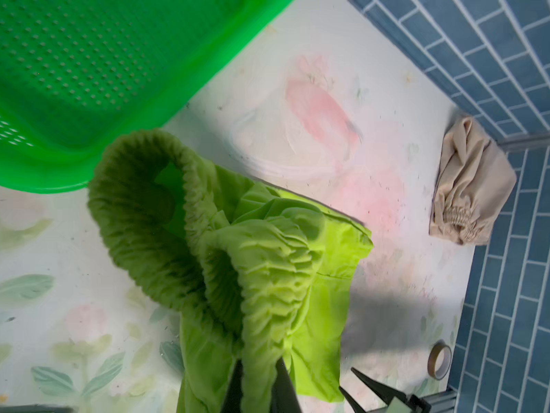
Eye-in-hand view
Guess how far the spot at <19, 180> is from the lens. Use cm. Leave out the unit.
14.8

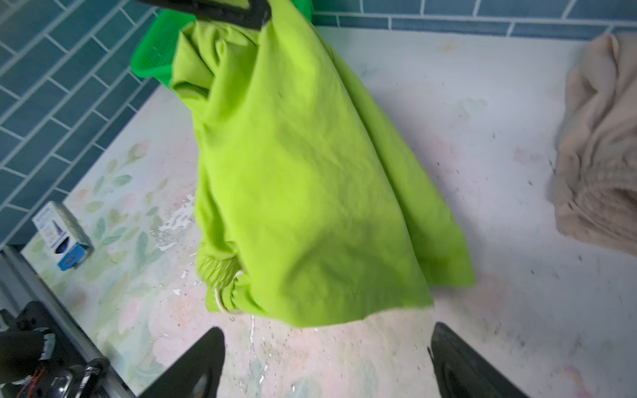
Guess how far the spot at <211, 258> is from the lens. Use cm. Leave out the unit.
25.3

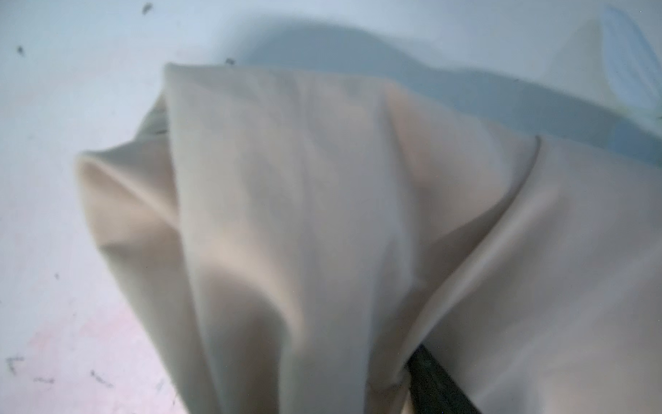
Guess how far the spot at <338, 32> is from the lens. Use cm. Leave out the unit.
10.8

